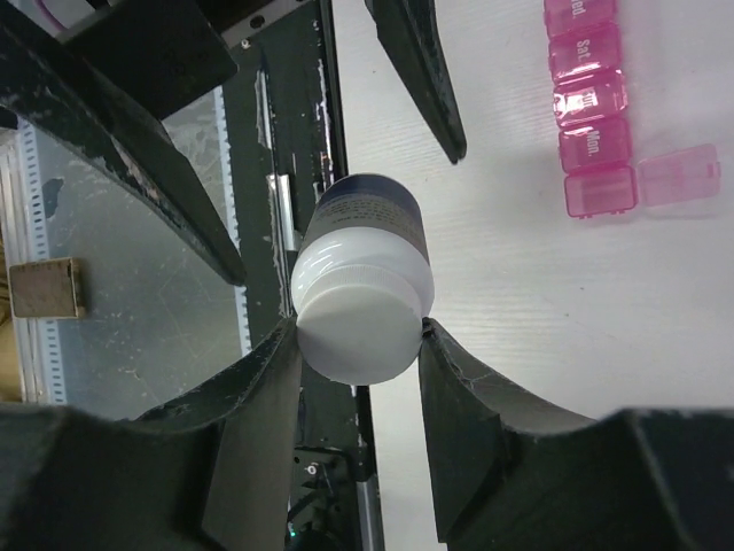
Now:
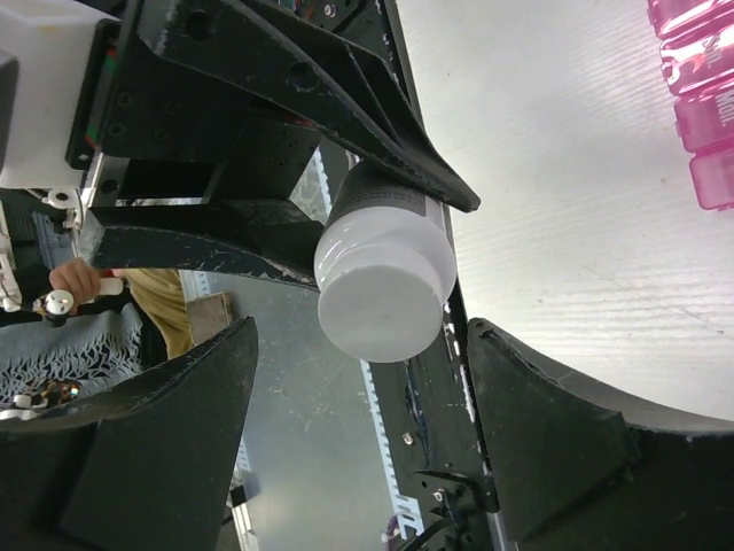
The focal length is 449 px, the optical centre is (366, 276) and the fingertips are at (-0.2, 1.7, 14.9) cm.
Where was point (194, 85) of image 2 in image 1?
out of view
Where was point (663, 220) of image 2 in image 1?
[537, 224]
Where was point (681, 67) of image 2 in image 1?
[566, 107]
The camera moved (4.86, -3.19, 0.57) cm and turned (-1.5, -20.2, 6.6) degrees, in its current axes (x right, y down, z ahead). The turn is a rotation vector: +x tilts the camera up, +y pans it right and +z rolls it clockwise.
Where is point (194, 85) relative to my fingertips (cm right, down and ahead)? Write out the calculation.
Match in image 1: out of view, so can't triangulate
Depth ≈ 14.0 cm
Right of the camera = (x - centre x) × depth / focal length = (194 - 366) × 14.0 / 449 = -5.4 cm
Down from the camera = (y - centre y) × depth / focal length = (85 - 276) × 14.0 / 449 = -6.0 cm
From the fingertips = (right, down, depth) - fingertips = (-5.4, -6.0, 14.0) - (-0.2, 1.7, 14.9) = (-5.2, -7.7, -0.9) cm
Is that point where the fingertips would close? no
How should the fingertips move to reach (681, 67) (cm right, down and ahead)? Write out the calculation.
Match in image 1: (566, 107)
Lens distortion: small
With the camera's turn undone = (566, 107) rotated by (1.5, 20.2, -6.6) degrees = (776, 8)
Parallax in x = 776 - 681 = 95 px
Pixels from centre = 776 - 366 = 410 px
Depth = (focal length × move right - pixels from centre × move ahead) / parallax = (449 × 4.86 - 410 × 0.57) / 95 = (2182.14 - 233.7) / 95 = 1948.44 / 95 = 20.5 cm
Right of the camera ≈ 14.6 cm
Down from the camera ≈ -9.7 cm
From the fingertips = (right, down, depth) - fingertips = (14.6, -9.7, 20.5) - (-0.2, 1.7, 14.9) = (14.8, -11.4, 5.6) cm
Is that point where the fingertips would close? no
